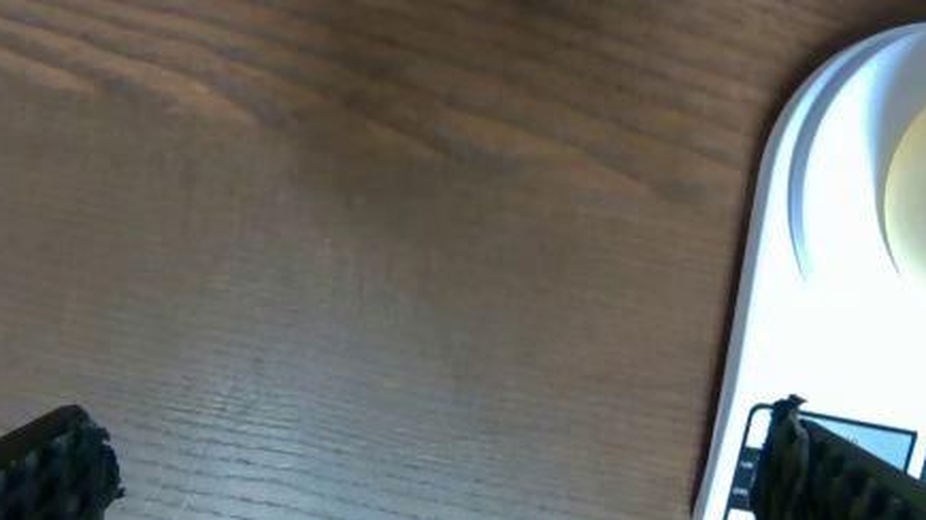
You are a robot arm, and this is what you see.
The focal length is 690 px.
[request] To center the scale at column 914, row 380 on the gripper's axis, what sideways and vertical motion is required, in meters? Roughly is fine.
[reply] Move the gripper 0.18 meters right and 0.10 meters down.
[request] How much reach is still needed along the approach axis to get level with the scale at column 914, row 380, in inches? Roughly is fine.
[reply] About 5 inches along the axis.
